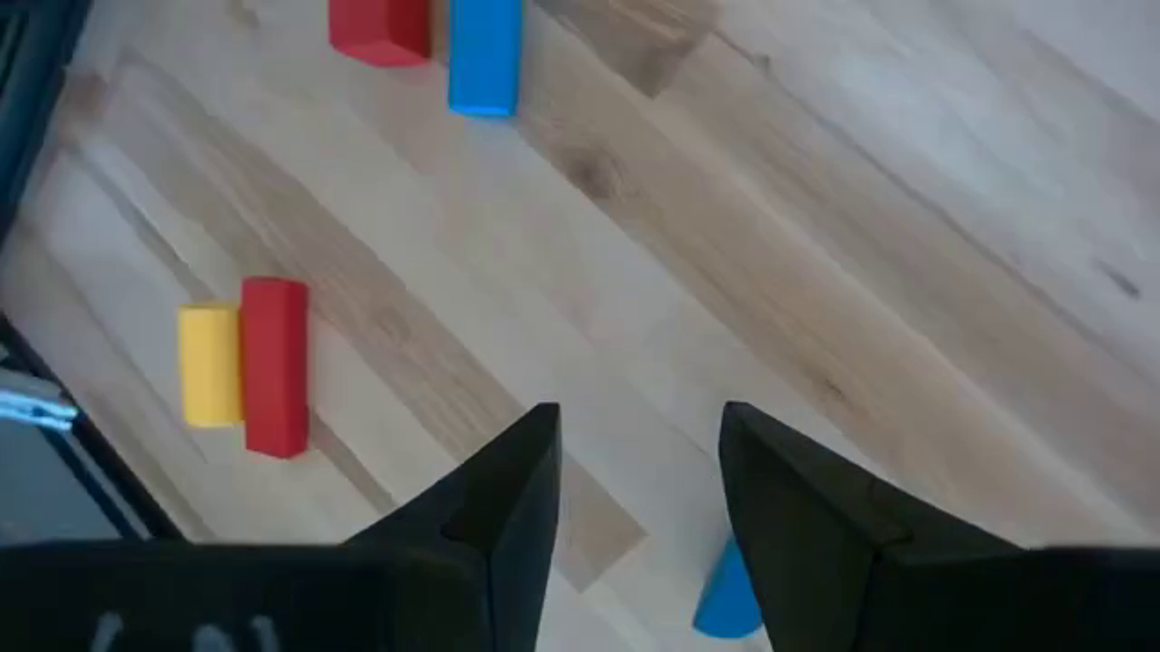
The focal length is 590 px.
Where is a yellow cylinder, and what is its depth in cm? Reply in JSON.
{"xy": [207, 319], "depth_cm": 28.8}
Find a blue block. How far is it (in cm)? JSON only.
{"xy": [497, 71], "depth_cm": 22.8}
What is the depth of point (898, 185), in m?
0.198
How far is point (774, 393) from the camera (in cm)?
22.3
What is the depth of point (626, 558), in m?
0.256
